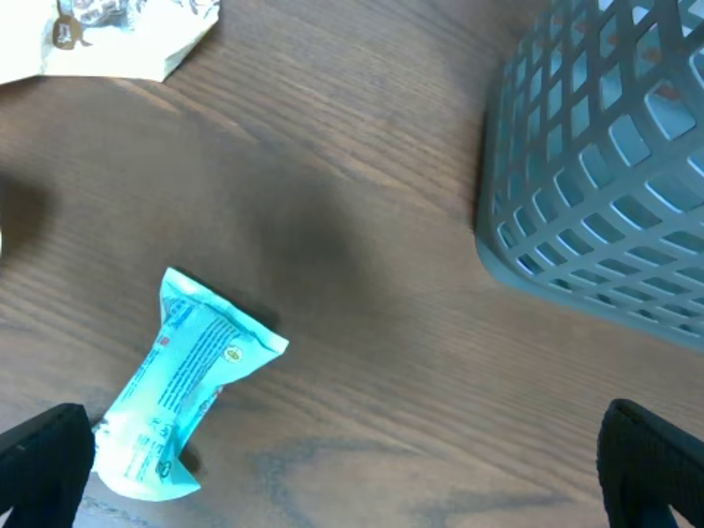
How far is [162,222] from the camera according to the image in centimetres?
31.0

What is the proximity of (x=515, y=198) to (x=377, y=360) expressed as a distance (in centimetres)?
14.0

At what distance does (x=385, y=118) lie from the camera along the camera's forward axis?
0.40 metres

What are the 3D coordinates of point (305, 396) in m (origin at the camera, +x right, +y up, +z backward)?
(-0.030, -0.084, -0.299)

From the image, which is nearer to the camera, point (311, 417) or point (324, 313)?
point (311, 417)

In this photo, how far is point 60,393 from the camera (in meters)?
0.26

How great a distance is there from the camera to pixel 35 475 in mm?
76

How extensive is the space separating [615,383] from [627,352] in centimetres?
3.1

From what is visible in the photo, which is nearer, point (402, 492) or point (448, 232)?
point (402, 492)

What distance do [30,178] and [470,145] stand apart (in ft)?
1.11

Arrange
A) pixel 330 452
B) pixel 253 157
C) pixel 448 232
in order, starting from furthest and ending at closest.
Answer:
pixel 448 232 → pixel 253 157 → pixel 330 452

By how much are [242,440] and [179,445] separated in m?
0.04

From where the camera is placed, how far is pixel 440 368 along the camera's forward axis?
336 mm

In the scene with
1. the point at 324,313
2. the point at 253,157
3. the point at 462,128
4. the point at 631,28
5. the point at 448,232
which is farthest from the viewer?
the point at 462,128

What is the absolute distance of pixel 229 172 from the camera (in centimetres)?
34.0

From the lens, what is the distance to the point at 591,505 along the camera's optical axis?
33.4 centimetres

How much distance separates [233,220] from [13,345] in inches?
5.98

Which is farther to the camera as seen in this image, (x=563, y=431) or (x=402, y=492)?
(x=563, y=431)

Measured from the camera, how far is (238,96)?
36.7 cm

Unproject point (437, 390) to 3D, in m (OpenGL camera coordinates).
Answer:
(0.058, -0.086, -0.329)

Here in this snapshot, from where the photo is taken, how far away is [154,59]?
1.110 ft

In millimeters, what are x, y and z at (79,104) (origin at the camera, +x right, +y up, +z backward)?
(-193, 113, -322)
